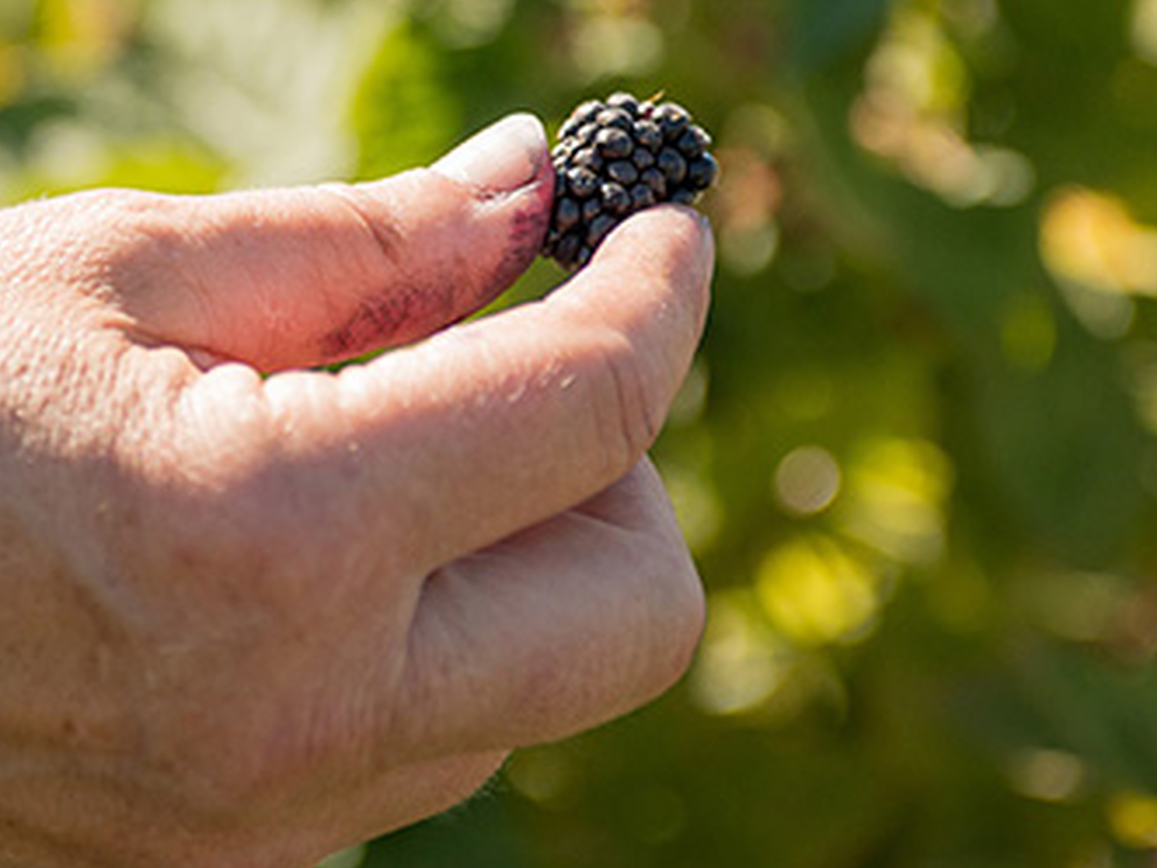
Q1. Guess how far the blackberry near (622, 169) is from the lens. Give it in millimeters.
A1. Looks like 337 millimeters.

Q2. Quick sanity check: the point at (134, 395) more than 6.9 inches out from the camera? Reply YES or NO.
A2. YES

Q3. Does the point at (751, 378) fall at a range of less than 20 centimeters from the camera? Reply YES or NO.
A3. NO

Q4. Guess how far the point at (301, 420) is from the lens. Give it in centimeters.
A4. Approximately 30.2 centimeters.

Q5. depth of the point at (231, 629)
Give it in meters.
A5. I'd estimate 0.298 meters.

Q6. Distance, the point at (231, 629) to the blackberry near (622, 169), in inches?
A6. roughly 3.0 inches

